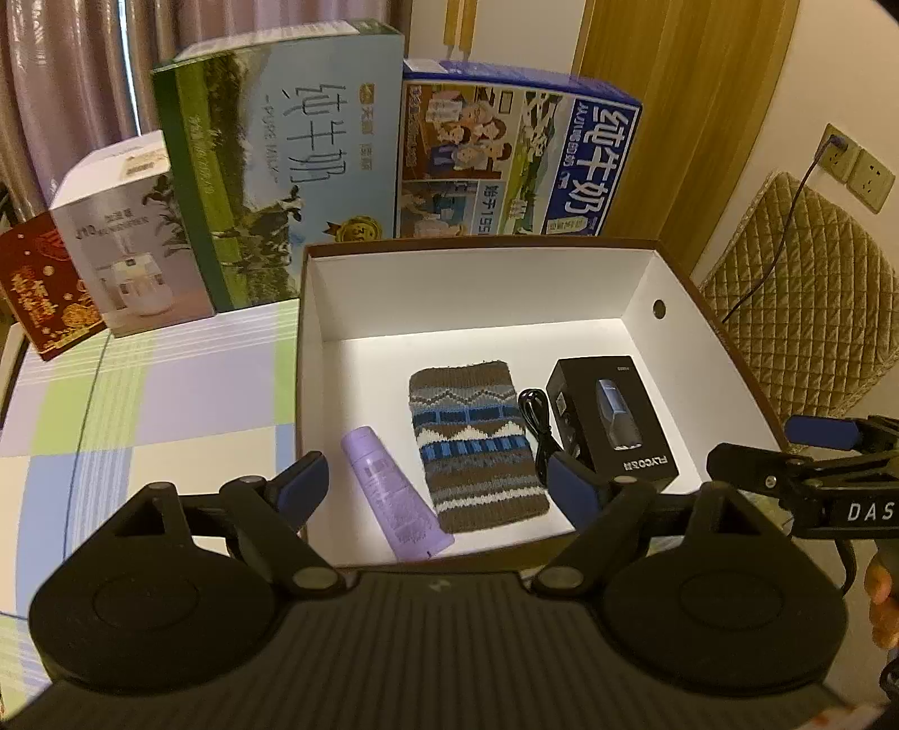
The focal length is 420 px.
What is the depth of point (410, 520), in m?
0.29
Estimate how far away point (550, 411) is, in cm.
36.9
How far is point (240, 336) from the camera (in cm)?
39.9
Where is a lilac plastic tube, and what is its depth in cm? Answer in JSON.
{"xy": [410, 525], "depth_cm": 28.6}
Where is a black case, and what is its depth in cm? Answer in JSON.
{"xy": [607, 421], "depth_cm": 31.9}
